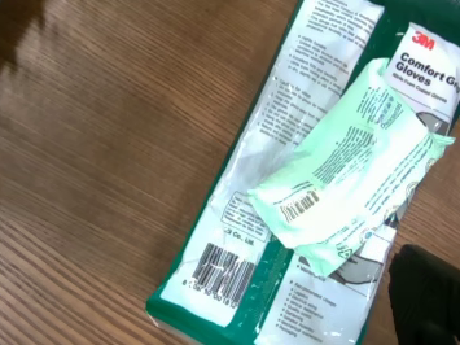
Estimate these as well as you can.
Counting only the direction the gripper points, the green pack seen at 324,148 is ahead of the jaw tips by 14.7 cm.
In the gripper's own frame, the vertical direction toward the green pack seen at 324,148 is down.
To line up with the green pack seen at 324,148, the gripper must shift right.
